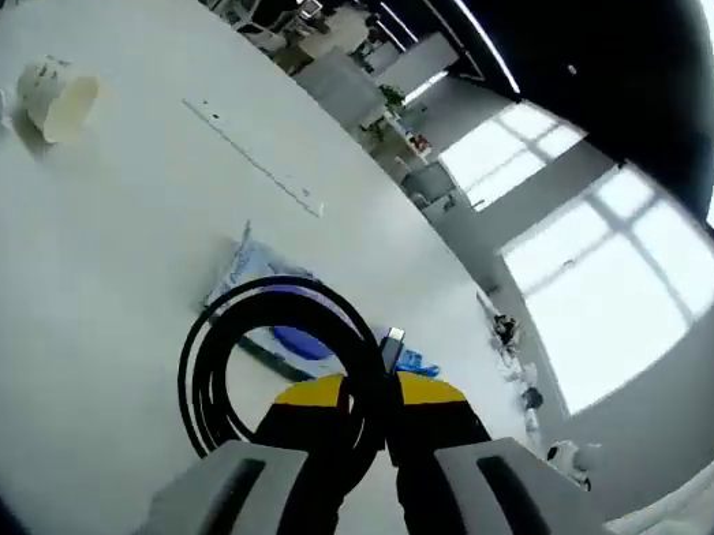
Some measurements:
<question>What is the distance between the camera and point (x=402, y=281)? I need it in centimetres. Don't use digits.</question>
<answer>Sixty centimetres</answer>
<question>Would you say point (x=602, y=306) is behind point (x=584, y=244), depth-wise, from the camera's view? Yes or no?</question>
<answer>No</answer>
<question>Which lies at a shorter distance from the camera: point (x=477, y=130) or point (x=479, y=350)?</question>
<answer>Point (x=479, y=350)</answer>
<question>what is distance of point (x=265, y=171) to the camera
I need it in centimetres. Don't use digits.</question>
<answer>Thirty-nine centimetres</answer>
<question>From this vantage point, how far off is point (x=526, y=292)? I need it in centimetres. Don't use digits.</question>
<answer>Two hundred nineteen centimetres</answer>
<question>Between point (x=265, y=171) and point (x=479, y=350), how far is it? I need it in centimetres. Don't use digits.</question>
<answer>Eighty-one centimetres</answer>
